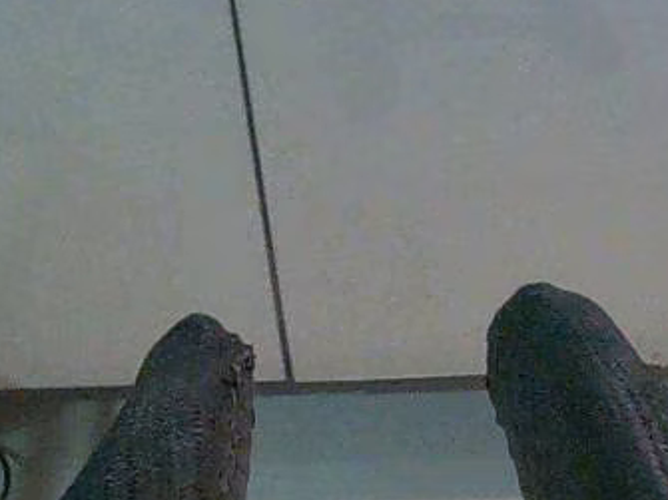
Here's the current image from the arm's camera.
How far into the scene is pixel (x=367, y=98), counting from the camera?
A: 0.25 meters
B: 0.47 meters
C: 1.73 meters
D: 0.90 meters
Answer: B
How far into the scene is pixel (x=204, y=497), counting from the camera?
A: 0.07 meters
B: 0.25 meters
C: 0.11 meters
D: 0.16 meters
Answer: A
How far into the scene is pixel (x=128, y=491), counting from the camera?
A: 0.04 meters
B: 0.10 meters
C: 0.16 meters
D: 0.07 meters
Answer: D
How far into the scene is pixel (x=184, y=437), counting from the camera?
A: 0.14 meters
B: 0.07 meters
Answer: B
How far into the scene is pixel (x=471, y=48), counting from the camera?
A: 0.30 meters
B: 0.20 meters
C: 0.44 meters
D: 0.14 meters
Answer: C
